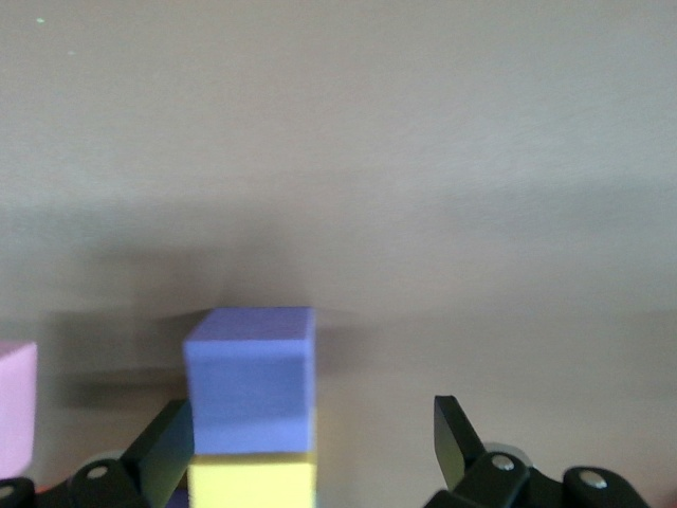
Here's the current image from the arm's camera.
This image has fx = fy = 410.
1. To point directly at the yellow block at pixel 257,481, which way does the arm need to shift in the wrist camera view, upward or downward? Use a full sentence.
The gripper, to aim squarely at the yellow block at pixel 257,481, must move in the image down.
2. Would the hand remain short of the purple block at pixel 250,355 following a 7 centimetres forward move along its axis? Write 1 for yes and 0 for no.
0
3. how far left-right is the purple block at pixel 250,355 relative to the hand
A rough figure will do. Use a full sentence.
The lateral shift required before the jaws line up with the purple block at pixel 250,355 is 3 centimetres left.
4. The yellow block at pixel 257,481 — how far ahead of the fingertips along the approach axis? A rough figure will do. Use a full sentence.
Only counting the approach direction, the yellow block at pixel 257,481 is forward of the fingertip plane by 3 centimetres.
5. I'm aiming for the yellow block at pixel 257,481: left or right from here? Use a full sentence.
Horizontally, the yellow block at pixel 257,481 is offset from the gripper to the left.
